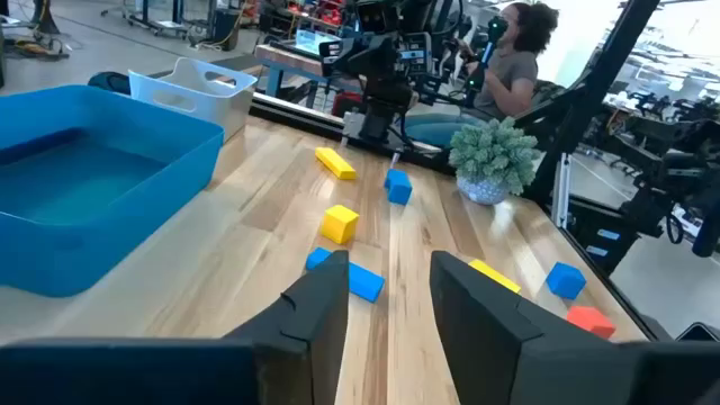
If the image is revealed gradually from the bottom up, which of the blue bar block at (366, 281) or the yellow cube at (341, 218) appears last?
the yellow cube

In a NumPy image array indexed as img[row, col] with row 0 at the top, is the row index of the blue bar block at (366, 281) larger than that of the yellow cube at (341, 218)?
yes

